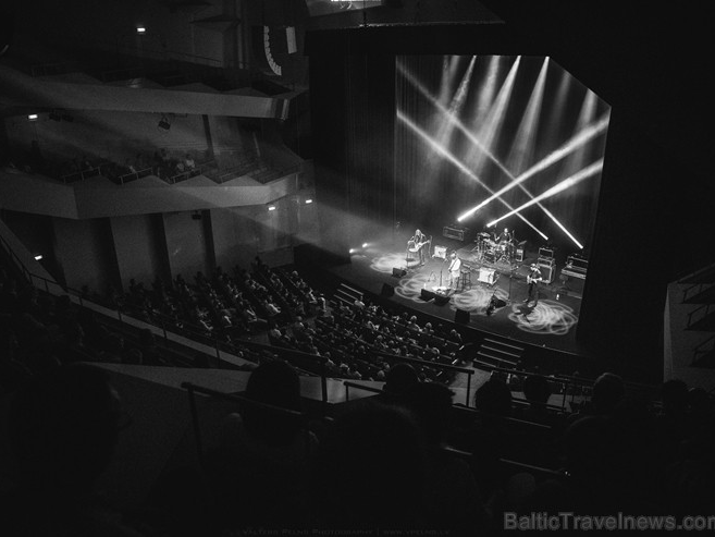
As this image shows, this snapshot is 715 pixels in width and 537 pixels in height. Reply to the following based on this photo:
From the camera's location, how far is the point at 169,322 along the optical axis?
1015cm

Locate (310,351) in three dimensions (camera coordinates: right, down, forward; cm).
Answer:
(-90, 158, 1006)

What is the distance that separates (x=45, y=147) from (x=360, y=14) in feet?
37.2

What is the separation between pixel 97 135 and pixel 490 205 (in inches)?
512

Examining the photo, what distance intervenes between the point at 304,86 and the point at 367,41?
19.5 feet

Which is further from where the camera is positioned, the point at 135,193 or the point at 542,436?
the point at 135,193

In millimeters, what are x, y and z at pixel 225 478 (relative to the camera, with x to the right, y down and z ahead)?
(-523, 835, 2081)

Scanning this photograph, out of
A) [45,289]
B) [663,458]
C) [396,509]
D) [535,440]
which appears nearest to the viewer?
[396,509]

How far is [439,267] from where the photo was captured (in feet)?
56.6

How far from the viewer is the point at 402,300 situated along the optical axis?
1495 cm

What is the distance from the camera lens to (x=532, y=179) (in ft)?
56.6

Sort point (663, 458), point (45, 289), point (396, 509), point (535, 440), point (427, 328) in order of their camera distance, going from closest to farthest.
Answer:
point (396, 509) → point (663, 458) → point (535, 440) → point (45, 289) → point (427, 328)

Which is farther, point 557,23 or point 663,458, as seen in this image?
point 557,23

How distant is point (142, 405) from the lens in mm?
3754

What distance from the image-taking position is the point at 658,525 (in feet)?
6.53

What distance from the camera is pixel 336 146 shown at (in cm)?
1699

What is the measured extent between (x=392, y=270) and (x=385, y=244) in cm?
188

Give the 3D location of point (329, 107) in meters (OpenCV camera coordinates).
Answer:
(-0.90, -5.10, 16.67)

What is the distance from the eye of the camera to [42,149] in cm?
1502

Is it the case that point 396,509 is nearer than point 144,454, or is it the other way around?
point 396,509

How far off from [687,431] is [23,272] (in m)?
9.64

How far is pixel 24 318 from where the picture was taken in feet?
16.6

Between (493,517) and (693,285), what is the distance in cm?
941
